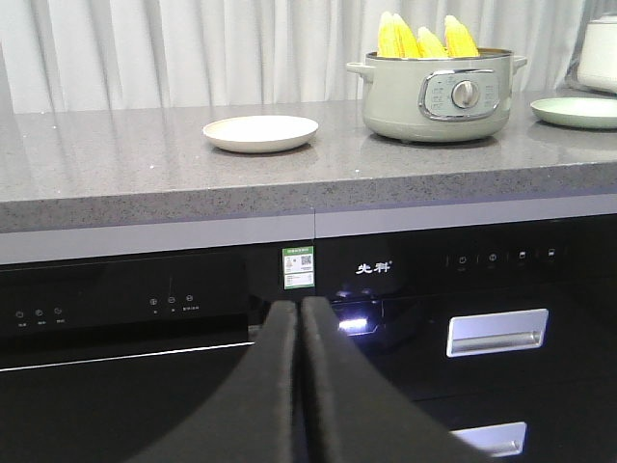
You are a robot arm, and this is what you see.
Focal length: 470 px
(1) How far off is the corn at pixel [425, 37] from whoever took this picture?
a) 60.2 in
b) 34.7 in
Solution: b
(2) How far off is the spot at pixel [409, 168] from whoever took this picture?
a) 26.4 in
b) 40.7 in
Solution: a
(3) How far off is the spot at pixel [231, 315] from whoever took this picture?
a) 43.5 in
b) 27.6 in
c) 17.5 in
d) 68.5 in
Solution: b
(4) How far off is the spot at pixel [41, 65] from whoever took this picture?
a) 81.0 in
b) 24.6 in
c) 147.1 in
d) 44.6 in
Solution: d
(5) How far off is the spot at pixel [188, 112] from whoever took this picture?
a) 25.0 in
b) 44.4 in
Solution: b
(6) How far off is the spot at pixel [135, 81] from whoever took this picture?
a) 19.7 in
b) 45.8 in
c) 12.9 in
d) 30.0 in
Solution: b
